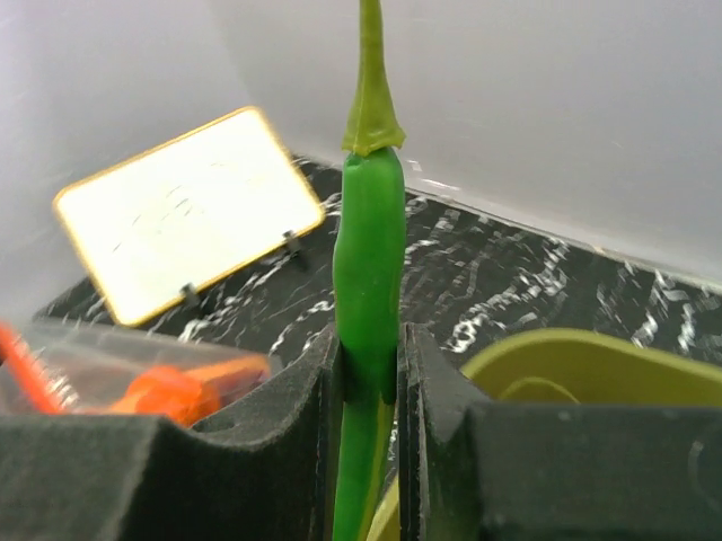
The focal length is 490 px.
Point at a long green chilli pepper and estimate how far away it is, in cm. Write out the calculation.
Pixel: (371, 233)
Edges: (332, 268), (402, 273)
Size in pixels = √((402 - 332)² + (273 - 268)²) = 70 px
Physical size ≈ 1.6 cm
Depth = focal length · physical size / size in pixels = 490 · 1.6 / 70 = 11.2 cm
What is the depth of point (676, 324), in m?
0.490
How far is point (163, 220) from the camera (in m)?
0.647
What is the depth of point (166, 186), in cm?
65.8
